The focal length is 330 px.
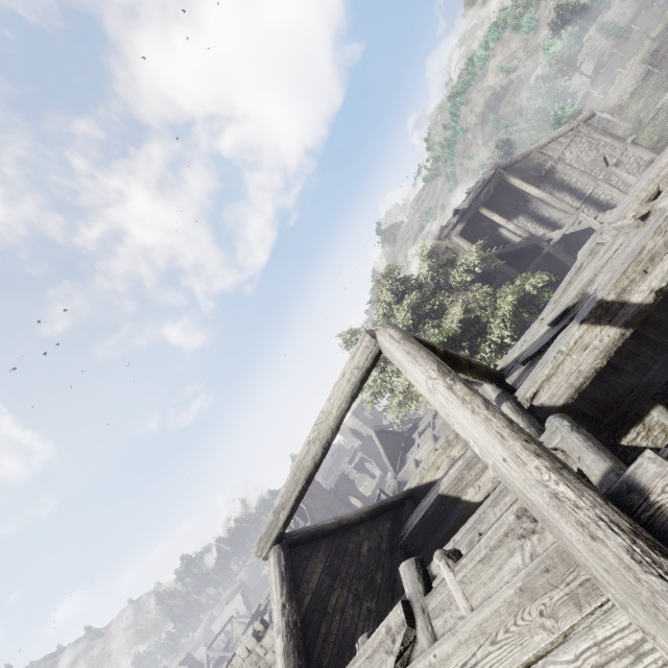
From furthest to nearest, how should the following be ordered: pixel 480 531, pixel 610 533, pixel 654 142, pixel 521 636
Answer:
pixel 654 142, pixel 480 531, pixel 521 636, pixel 610 533

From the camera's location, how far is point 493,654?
8.18 ft

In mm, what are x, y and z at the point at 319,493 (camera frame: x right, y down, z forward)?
(-1918, 21669, 45469)

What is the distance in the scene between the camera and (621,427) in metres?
8.76

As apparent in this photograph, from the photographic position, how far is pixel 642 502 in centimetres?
226

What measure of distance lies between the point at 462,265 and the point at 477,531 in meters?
14.5

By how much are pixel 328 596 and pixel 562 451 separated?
4.76 m

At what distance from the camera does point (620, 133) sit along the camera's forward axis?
128ft

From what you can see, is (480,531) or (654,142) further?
(654,142)

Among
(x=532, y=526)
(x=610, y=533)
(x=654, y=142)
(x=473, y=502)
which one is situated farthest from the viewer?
(x=654, y=142)

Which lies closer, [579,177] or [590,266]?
[590,266]

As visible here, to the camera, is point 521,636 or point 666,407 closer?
point 521,636

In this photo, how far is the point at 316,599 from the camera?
5.93 m

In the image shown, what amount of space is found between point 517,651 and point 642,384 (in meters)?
9.03

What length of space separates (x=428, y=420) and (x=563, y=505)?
1088 inches

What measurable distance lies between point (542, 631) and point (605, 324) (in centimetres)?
592

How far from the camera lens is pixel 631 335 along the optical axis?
848cm

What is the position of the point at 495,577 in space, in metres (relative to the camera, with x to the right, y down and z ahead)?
(1.37, 2.07, 2.83)

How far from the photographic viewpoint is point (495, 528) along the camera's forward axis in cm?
303

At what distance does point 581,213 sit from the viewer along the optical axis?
19.4m

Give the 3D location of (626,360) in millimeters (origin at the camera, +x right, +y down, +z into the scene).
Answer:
(7519, 684, 8578)

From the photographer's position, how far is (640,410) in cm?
863

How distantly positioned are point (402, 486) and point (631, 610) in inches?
984
